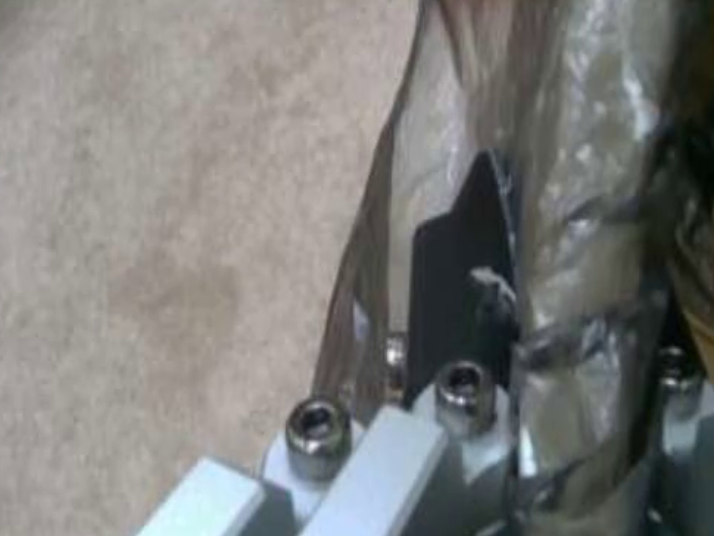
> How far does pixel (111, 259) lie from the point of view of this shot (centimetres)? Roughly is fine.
54 cm.
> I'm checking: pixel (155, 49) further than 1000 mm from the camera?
No.
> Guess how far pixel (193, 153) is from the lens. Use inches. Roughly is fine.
23 in.
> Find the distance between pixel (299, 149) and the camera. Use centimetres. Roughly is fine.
57 cm.
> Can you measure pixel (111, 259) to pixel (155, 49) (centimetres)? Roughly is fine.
17 cm.
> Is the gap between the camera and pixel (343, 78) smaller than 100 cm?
Yes.
